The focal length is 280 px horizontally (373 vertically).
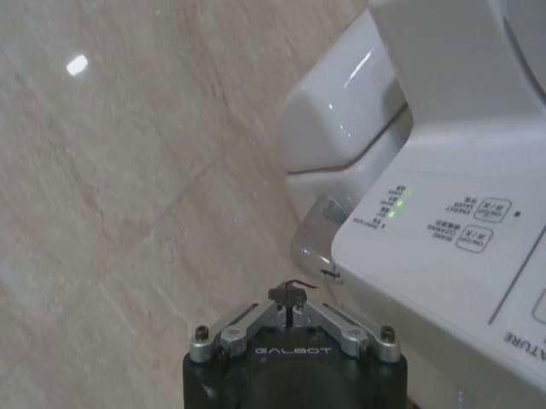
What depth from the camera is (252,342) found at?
125mm

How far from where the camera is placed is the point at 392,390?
0.107 m

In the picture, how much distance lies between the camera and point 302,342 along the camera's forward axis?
0.414 feet

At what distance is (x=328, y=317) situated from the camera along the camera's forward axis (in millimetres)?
144

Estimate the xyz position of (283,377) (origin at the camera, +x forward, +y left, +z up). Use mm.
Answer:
(104, -3, -48)

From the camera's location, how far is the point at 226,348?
11.7 centimetres

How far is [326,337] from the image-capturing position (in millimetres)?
131

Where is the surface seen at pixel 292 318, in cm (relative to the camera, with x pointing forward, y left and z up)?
(16.4, -1.0, -4.9)

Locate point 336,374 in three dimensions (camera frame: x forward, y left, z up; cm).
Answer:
(10.7, -2.4, -4.9)

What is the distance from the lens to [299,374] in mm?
105

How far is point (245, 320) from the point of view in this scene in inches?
5.37

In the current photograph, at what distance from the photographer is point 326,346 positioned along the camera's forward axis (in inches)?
4.85

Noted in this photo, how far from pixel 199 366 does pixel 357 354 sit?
0.217 ft
